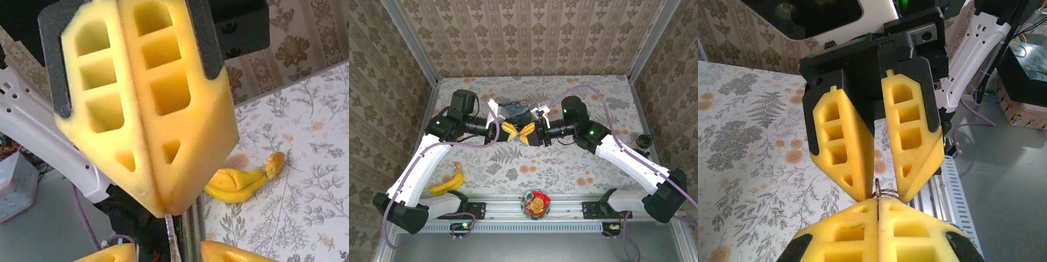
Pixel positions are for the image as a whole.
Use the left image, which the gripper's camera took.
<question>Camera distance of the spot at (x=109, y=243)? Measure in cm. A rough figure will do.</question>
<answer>56 cm</answer>
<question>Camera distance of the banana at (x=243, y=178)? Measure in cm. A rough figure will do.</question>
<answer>48 cm</answer>
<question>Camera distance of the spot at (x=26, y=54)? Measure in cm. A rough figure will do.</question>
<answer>63 cm</answer>
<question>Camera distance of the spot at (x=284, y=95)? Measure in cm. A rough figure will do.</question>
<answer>63 cm</answer>
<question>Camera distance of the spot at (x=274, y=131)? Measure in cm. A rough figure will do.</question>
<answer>58 cm</answer>
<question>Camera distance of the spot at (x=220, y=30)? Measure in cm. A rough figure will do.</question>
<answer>14 cm</answer>
